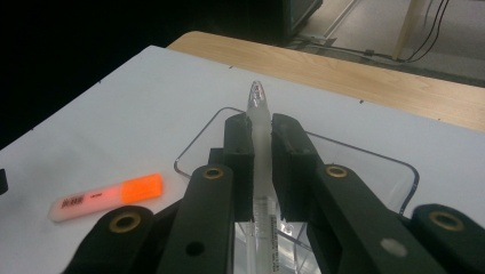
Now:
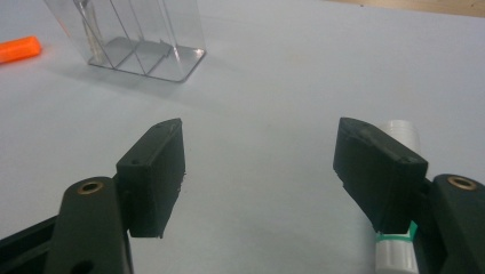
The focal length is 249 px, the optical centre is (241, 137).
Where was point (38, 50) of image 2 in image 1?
[160, 191]
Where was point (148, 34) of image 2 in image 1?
out of view
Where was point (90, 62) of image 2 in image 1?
hidden
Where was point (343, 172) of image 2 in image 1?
on the gripper
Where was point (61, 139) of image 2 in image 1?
out of view
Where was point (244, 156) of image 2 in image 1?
out of view
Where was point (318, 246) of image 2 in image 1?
out of view
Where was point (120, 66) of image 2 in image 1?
hidden
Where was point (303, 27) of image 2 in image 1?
out of view
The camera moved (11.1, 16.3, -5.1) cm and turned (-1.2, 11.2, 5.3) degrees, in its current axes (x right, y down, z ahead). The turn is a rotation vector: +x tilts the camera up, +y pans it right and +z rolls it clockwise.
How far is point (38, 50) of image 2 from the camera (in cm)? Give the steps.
Match in image 1: (160, 191)
Lens distortion: small
Corrected for the turn = (160, 191) rotated by (1.2, -11.2, -5.3) degrees = (108, 200)
Disparity in y = 200 - 50 = 150 px
Pixels from centre = 200 - 137 = 63 px
Depth = (focal length * move down - pixels from centre * move ahead) / disparity = (249 * 16.3 - 63 * (-5.1)) / 150 = (4058.7 - (-321.3)) / 150 = 4380 / 150 = 29.2 cm
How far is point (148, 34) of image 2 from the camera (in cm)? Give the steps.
Match in image 1: out of view, so can't triangulate
Depth by eye ~ 20.8 cm
